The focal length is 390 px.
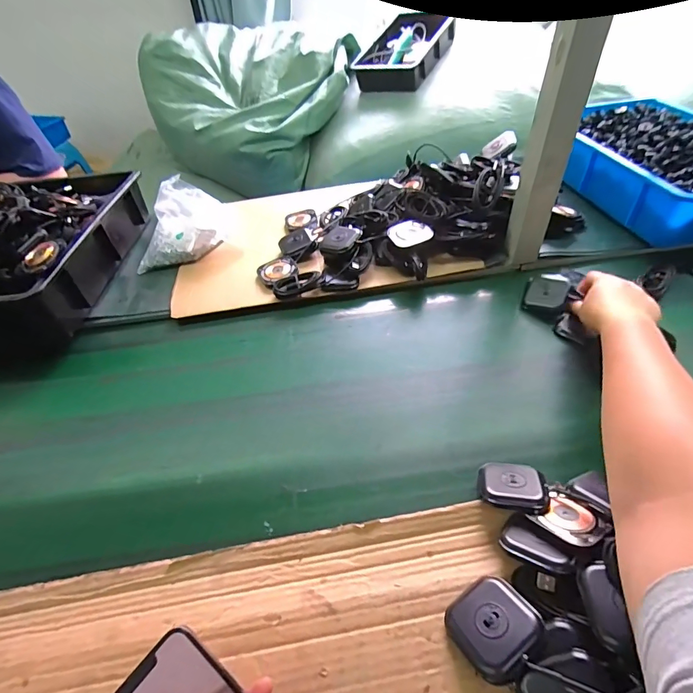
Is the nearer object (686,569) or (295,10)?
(686,569)

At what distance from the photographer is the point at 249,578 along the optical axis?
35.0cm

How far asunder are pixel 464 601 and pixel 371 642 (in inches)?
3.10

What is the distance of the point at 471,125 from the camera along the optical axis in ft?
4.53

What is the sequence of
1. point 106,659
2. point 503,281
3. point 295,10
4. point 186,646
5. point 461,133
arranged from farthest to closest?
point 295,10 > point 461,133 > point 503,281 > point 106,659 > point 186,646

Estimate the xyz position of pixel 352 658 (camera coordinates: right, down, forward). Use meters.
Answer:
(0.004, 0.237, 0.301)

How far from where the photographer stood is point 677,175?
636 mm

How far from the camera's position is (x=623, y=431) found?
11.75 inches

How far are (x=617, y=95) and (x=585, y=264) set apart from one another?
1.23 m

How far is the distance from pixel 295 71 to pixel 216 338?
1.32m

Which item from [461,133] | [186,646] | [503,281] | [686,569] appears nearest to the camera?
[686,569]

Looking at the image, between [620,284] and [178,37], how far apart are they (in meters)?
1.77

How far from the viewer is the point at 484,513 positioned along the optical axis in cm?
36.9

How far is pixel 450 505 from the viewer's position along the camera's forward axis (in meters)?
0.38

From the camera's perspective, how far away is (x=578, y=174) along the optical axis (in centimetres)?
72.4

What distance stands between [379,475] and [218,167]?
1447mm

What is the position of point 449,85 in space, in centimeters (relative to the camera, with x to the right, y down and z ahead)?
(38.8, -97.9, 148.3)

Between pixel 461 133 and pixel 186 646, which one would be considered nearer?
pixel 186 646

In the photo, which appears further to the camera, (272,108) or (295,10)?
(295,10)

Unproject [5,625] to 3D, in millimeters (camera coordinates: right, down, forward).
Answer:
(-290, 237, 336)

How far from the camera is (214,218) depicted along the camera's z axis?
2.417 feet

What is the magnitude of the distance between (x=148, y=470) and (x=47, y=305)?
0.895ft

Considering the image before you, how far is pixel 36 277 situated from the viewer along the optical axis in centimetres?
51.6
